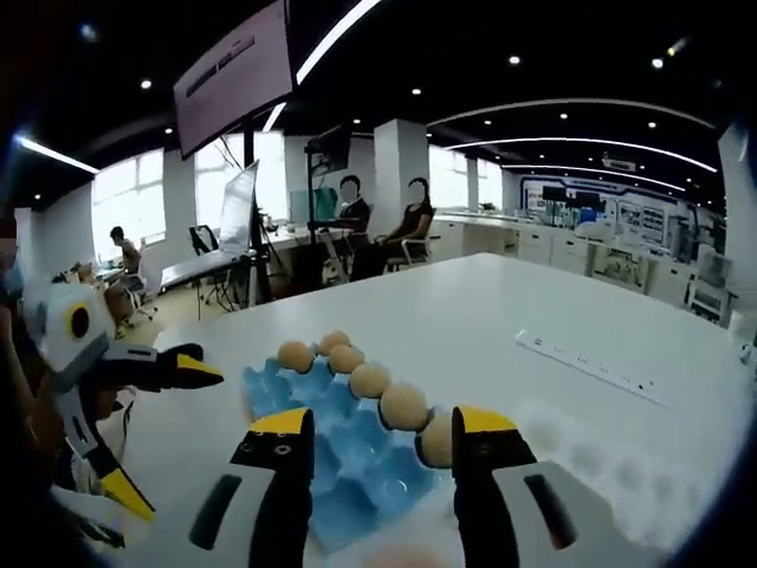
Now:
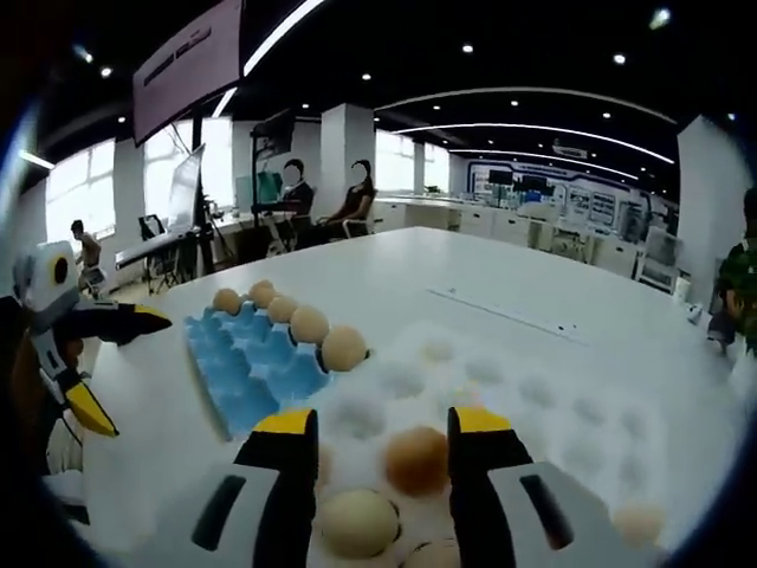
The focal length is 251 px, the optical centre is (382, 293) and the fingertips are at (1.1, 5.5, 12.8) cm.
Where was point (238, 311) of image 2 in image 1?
[308, 370]
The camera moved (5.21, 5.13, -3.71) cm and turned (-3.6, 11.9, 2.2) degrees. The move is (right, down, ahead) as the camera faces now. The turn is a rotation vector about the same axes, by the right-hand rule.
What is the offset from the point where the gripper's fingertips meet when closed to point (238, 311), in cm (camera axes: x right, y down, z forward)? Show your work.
In image 1: (308, 370)
Lens distortion: significant, but it mostly cancels in the depth
With the camera's turn undone = (308, 370) rotated by (3.6, -11.9, -2.2) degrees = (252, 363)
Disparity in y = 363 − 311 = 52 px
Pixels from centre = 363 − 293 = 70 px
Depth = (focal length × move down − pixels from centre × move ahead) ÷ disparity = (251 × 5.13 − 70 × (-3.71)) ÷ 52 = (1287.63 − (-259.7)) ÷ 52 = 1547.33 ÷ 52 = 29.8 cm
Right of the camera ≈ -19.4 cm
Down from the camera ≈ 2.5 cm
From the fingertips = (right, down, depth) − fingertips = (-19.4, 2.5, 29.8) − (1.1, 5.5, 12.8) = (-20.5, -3.0, 17.0) cm
If I closed now, would that point be between the fingertips? no
